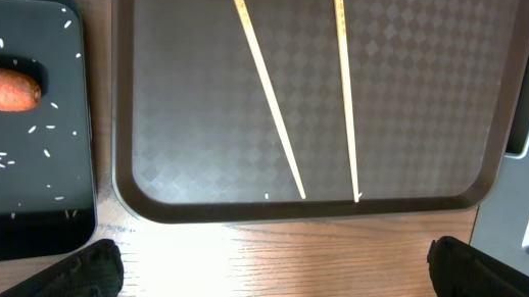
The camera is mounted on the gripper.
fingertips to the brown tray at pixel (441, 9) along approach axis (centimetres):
28
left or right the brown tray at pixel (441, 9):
right
